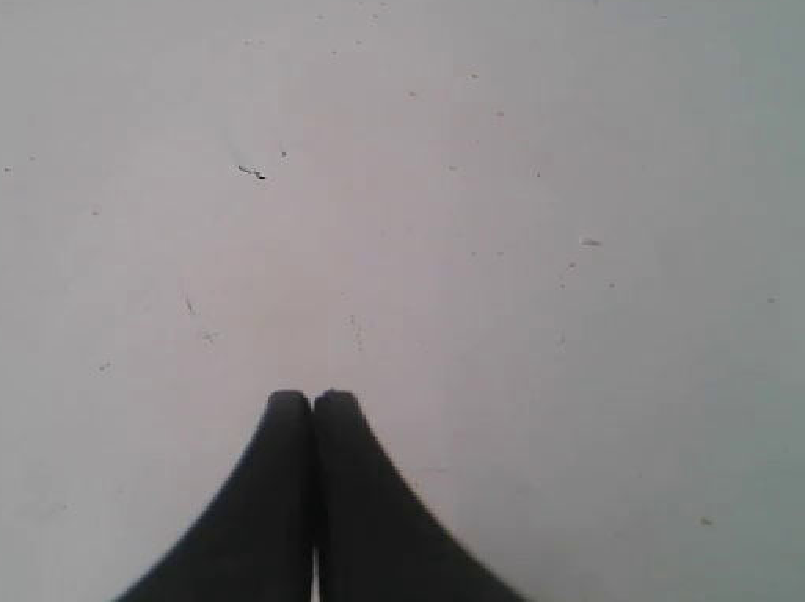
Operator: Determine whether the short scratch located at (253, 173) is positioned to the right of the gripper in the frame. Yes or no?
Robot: no
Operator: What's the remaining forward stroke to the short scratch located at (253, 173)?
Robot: 0.207 m
